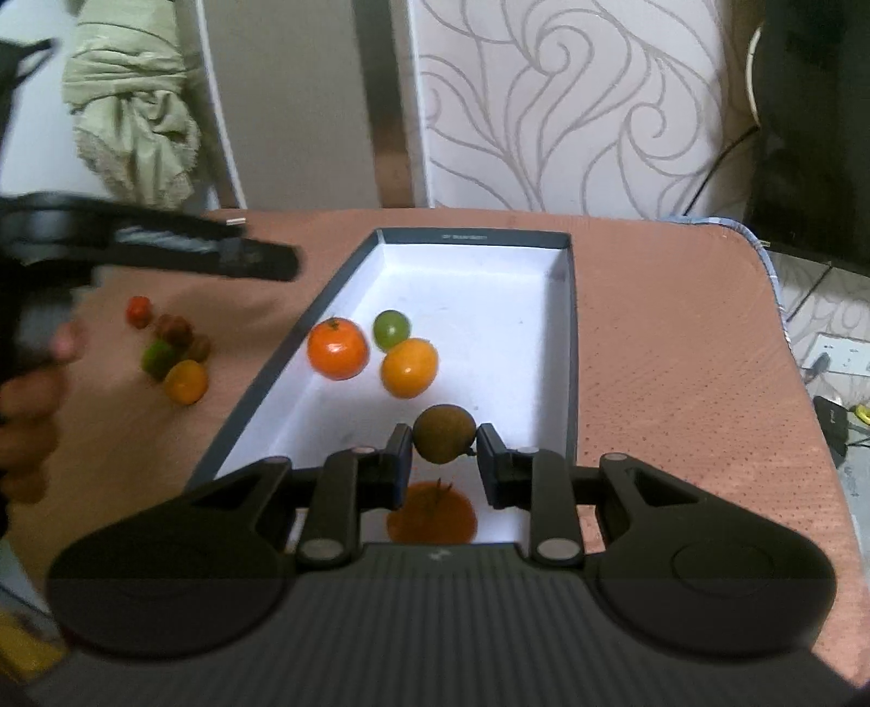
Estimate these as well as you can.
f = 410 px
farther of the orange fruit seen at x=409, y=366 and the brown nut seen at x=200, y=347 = the brown nut
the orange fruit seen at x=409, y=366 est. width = 4 centimetres
